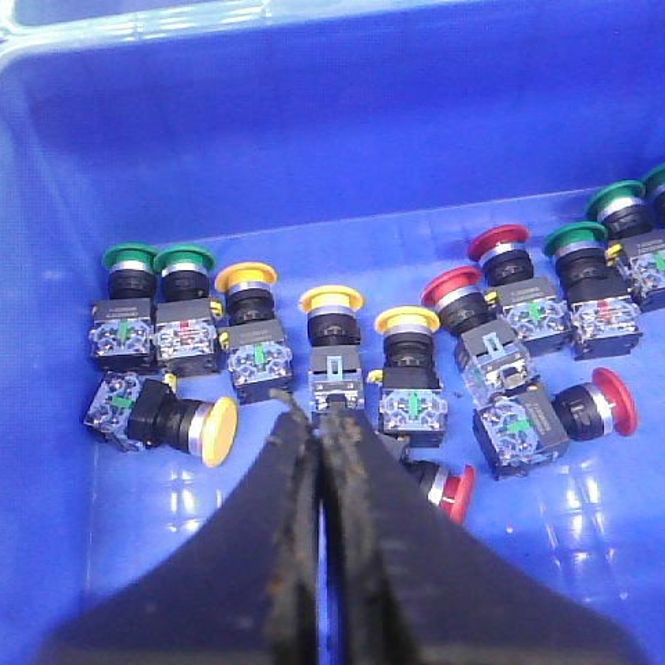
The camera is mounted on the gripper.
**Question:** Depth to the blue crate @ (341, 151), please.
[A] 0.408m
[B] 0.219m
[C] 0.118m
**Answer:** A

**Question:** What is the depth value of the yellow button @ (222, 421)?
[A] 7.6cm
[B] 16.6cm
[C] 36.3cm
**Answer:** C

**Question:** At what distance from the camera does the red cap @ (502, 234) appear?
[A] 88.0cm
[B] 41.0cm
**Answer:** B

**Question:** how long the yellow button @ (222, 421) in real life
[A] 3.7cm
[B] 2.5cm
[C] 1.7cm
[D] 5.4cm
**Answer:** A

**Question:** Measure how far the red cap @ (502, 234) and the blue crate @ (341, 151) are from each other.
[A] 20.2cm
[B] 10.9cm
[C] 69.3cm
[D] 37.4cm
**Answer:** B

